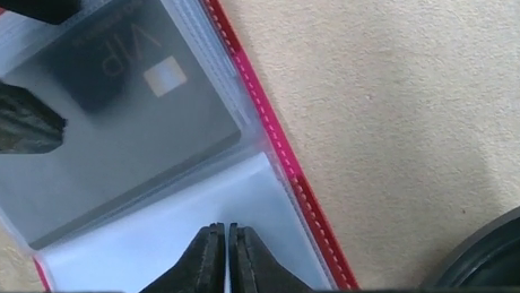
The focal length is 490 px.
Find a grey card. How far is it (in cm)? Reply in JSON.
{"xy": [117, 76], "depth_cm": 14.8}
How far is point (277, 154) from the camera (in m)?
0.154
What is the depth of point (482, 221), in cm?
14.4
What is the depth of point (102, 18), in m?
0.146
